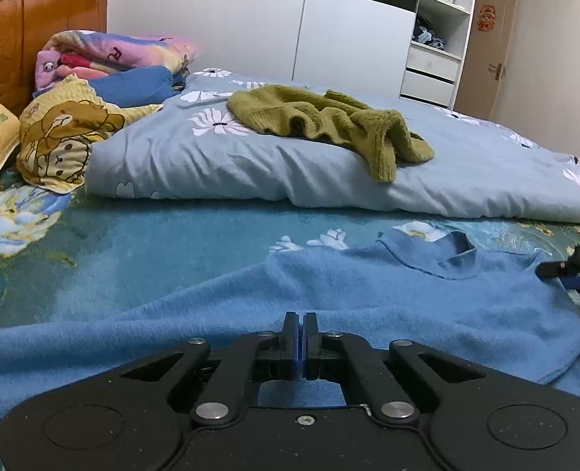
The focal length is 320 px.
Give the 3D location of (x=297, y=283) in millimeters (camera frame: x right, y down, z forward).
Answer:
(6, 39, 257)

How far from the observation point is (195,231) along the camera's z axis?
32.0 cm

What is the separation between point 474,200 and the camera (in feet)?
1.320

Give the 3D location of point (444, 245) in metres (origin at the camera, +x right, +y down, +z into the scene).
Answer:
(0.176, 0.011, 0.330)

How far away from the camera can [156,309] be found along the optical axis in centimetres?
22.1

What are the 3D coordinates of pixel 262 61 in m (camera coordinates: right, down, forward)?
(-0.153, -0.910, 1.473)

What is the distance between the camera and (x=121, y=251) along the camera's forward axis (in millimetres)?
278

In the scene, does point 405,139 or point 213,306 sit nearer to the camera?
point 213,306

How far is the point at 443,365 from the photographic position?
79mm

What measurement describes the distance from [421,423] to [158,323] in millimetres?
171

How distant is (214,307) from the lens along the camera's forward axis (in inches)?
9.31

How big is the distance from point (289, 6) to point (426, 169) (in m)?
1.417

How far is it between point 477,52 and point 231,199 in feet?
11.376

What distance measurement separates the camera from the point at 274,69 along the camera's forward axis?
1.505m

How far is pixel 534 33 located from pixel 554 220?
277.9 centimetres

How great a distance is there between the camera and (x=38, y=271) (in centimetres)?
23.4

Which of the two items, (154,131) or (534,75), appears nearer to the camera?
(154,131)

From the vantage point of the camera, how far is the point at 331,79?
1.572 m

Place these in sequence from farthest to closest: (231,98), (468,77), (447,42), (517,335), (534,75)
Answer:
(468,77)
(534,75)
(447,42)
(231,98)
(517,335)

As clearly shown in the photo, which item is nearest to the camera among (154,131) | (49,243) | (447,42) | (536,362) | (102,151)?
(536,362)

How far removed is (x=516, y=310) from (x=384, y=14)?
5.719ft

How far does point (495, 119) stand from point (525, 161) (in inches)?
96.97

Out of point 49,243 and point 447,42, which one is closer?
point 49,243
